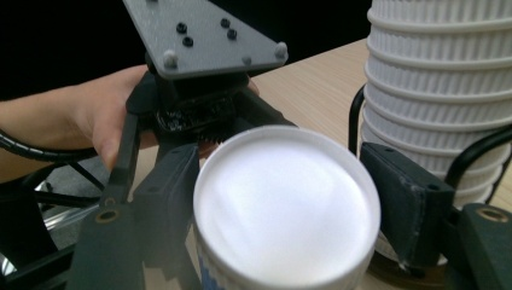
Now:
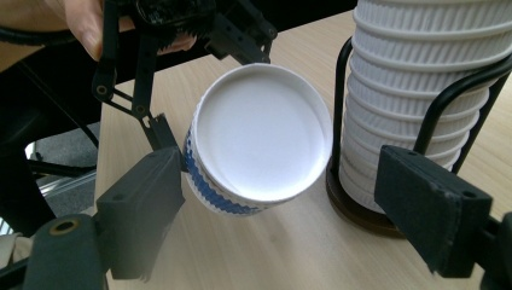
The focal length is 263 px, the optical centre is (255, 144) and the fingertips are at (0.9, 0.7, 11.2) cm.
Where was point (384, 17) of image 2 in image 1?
[398, 78]
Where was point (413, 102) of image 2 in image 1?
[432, 158]
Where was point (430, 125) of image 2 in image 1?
[453, 183]
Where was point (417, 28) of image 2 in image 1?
[432, 91]
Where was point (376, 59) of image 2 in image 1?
[391, 116]
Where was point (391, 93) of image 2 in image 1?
[410, 148]
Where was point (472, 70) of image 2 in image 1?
[492, 130]
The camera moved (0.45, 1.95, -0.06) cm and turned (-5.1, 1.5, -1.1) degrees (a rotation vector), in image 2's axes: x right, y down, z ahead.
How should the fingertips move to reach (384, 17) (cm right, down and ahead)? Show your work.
Same point in image 1: (398, 78)
Lens distortion: small
With the camera's turn undone = (398, 78) rotated by (5.1, -1.5, 1.1) degrees = (394, 56)
Disparity in y = 56 - 17 = 39 px
Pixels from centre = 56 - 144 = -88 px
Depth = (focal length * move down - pixels from centre * move ahead) / disparity = (263 * 1.95 - (-88) * (-0.06)) / 39 = (512.85 - 5.28) / 39 = 507.57 / 39 = 13.0 cm
Right of the camera = (x - centre x) * depth / focal length = (384 - 255) * 13.0 / 263 = 6.4 cm
Down from the camera = (y - centre y) * depth / focal length = (17 - 144) * 13.0 / 263 = -6.3 cm
From the fingertips = (right, down, depth) - fingertips = (6.4, -6.3, 13.0) - (0.9, 0.7, 11.2) = (5.5, -7.0, 1.8) cm
Between the fingers? no
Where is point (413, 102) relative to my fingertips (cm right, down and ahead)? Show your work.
Same point in image 1: (432, 158)
Lens distortion: small
With the camera's turn undone = (432, 158) rotated by (5.1, -1.5, 1.1) degrees = (422, 138)
Disparity in y = 138 - 102 = 36 px
Pixels from centre = 138 - 144 = -6 px
Depth = (focal length * move down - pixels from centre * move ahead) / disparity = (263 * 1.95 - (-6) * (-0.06)) / 36 = (512.85 - 0.36) / 36 = 512.49 / 36 = 14.2 cm
Right of the camera = (x - centre x) * depth / focal length = (413 - 255) * 14.2 / 263 = 8.5 cm
Down from the camera = (y - centre y) * depth / focal length = (102 - 144) * 14.2 / 263 = -2.3 cm
From the fingertips = (right, down, depth) - fingertips = (8.5, -2.3, 14.2) - (0.9, 0.7, 11.2) = (7.6, -3.0, 3.0) cm
Between the fingers? no
